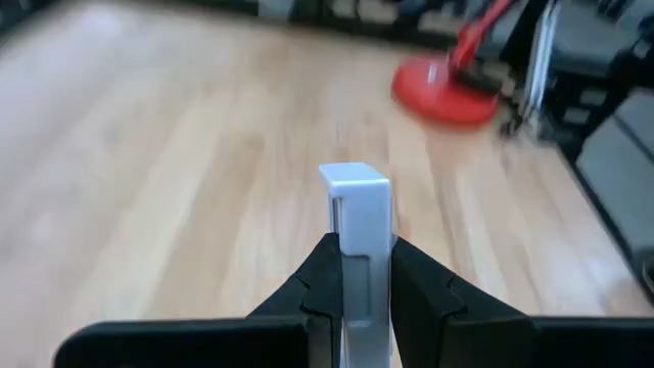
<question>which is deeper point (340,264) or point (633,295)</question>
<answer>Point (633,295).</answer>
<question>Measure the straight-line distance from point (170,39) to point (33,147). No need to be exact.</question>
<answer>About 24 centimeters.</answer>
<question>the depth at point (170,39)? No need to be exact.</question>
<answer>About 47 centimeters.</answer>
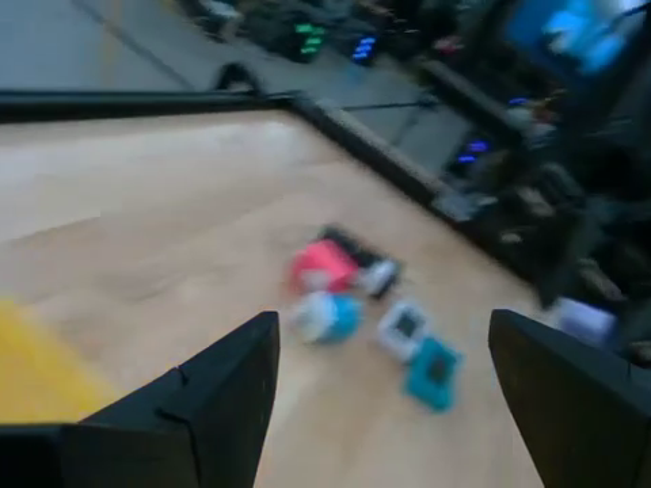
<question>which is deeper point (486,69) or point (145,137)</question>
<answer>Point (486,69).</answer>
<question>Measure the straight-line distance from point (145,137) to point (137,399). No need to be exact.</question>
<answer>About 41 centimeters.</answer>
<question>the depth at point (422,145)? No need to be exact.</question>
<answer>About 391 centimeters.</answer>
